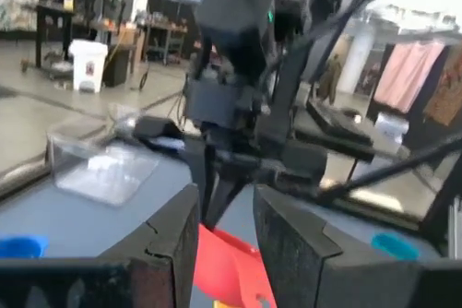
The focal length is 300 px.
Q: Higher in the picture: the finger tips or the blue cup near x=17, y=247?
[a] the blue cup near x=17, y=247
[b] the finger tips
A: b
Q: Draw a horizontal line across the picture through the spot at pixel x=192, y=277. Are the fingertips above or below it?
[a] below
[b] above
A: b
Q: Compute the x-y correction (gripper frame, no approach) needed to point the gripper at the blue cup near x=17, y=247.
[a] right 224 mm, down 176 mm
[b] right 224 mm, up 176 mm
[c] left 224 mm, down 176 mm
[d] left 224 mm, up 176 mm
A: c
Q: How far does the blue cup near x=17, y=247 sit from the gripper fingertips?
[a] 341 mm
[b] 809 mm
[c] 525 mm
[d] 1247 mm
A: a
